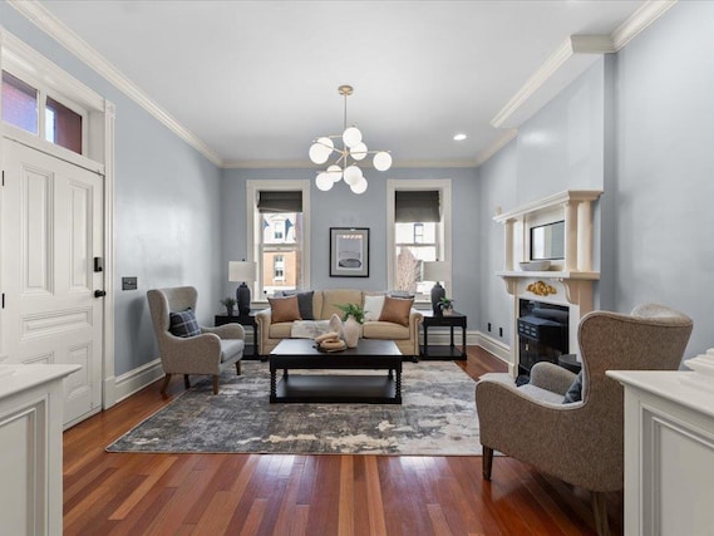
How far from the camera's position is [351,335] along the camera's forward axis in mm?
3568

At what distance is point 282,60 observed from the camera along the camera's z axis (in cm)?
301

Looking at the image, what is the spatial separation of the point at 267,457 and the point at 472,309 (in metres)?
4.19

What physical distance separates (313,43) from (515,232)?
2.78 m

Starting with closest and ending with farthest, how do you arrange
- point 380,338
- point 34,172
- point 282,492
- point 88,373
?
point 282,492, point 34,172, point 88,373, point 380,338

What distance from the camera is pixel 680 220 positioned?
2269 mm

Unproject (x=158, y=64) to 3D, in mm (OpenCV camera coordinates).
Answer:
(-1594, -1631, 3055)

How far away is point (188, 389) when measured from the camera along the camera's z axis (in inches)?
143

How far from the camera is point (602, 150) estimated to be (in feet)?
9.33

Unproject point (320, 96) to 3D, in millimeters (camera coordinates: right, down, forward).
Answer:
(-344, -1610, 3599)

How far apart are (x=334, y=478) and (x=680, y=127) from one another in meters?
2.82

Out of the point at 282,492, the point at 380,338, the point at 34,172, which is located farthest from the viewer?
the point at 380,338

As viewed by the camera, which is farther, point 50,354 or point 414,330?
point 414,330

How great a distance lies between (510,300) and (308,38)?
361 centimetres

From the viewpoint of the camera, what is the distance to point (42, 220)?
8.50 ft

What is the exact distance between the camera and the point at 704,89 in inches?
83.3

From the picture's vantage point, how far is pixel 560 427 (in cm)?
177

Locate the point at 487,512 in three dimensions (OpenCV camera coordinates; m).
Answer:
(0.63, 1.18, 1.86)

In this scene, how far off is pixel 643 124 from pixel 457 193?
330 cm

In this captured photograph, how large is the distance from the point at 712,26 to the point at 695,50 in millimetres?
118

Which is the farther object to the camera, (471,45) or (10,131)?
(471,45)

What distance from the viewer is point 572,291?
117 inches

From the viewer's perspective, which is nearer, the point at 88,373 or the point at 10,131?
the point at 10,131
